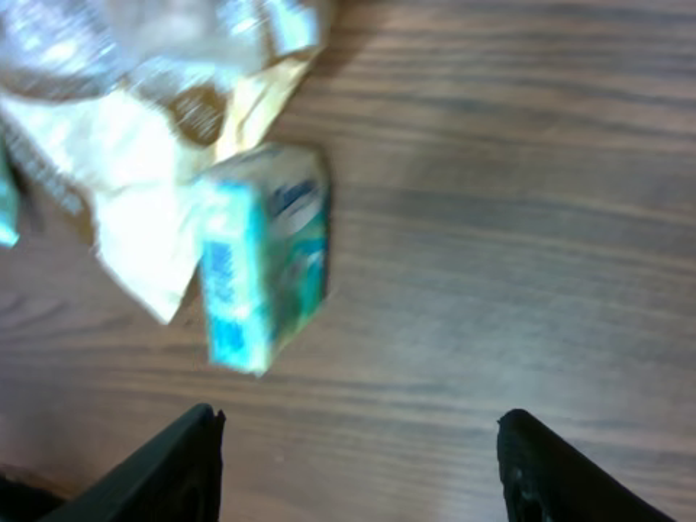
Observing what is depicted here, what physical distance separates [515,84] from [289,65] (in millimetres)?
78

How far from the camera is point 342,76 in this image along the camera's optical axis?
0.554 ft

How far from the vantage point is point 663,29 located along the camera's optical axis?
0.425 ft

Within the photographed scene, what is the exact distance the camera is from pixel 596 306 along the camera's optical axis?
171mm

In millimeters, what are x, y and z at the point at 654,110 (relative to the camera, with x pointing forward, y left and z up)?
(139, -94, 46)

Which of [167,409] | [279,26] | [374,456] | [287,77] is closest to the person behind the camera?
[279,26]

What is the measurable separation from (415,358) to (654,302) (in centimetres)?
9.8

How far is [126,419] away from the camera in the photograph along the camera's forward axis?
0.318 m

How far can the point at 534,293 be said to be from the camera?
17.8cm

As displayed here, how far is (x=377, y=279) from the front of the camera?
0.659 ft

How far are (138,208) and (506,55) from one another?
0.146 m

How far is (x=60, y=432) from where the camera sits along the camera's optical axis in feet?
1.170

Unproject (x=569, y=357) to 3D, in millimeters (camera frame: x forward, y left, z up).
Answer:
(184, -89, -39)

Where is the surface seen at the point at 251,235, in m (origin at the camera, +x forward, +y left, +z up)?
(0.148, 0.030, 0.008)

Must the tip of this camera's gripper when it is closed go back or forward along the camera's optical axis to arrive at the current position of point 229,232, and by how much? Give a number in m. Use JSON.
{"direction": "forward", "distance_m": 0.054}

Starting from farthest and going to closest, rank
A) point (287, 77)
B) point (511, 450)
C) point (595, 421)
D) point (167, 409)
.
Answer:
point (167, 409), point (595, 421), point (287, 77), point (511, 450)

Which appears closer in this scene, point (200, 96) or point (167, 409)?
point (200, 96)

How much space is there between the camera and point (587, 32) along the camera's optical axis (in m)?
0.136

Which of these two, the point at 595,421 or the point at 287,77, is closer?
the point at 287,77

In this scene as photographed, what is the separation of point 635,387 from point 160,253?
0.658 feet

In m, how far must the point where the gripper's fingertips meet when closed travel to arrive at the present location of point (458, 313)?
0.108

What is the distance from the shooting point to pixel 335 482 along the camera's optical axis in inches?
10.59

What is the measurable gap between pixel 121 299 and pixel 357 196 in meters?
0.158

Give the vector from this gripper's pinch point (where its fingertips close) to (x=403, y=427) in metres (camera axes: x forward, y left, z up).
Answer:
(0.137, -0.023, -0.048)

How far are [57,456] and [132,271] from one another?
252 mm

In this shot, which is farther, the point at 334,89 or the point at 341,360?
the point at 341,360

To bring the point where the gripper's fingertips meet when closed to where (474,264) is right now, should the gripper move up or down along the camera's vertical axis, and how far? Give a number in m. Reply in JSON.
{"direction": "up", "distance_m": 0.033}
